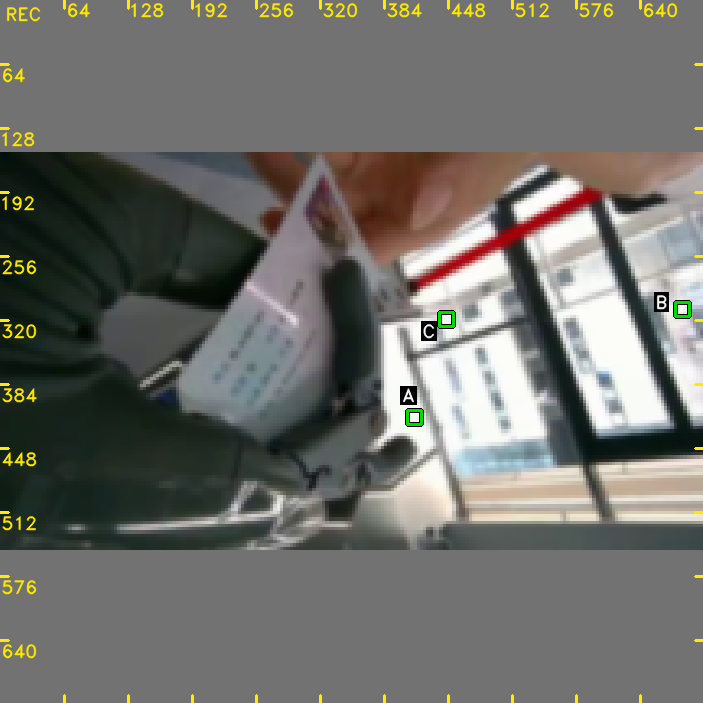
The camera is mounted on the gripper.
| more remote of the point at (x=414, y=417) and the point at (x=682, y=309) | The point at (x=414, y=417). |
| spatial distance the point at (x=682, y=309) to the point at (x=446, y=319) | 1.84m. |
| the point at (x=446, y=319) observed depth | 3.71m. |
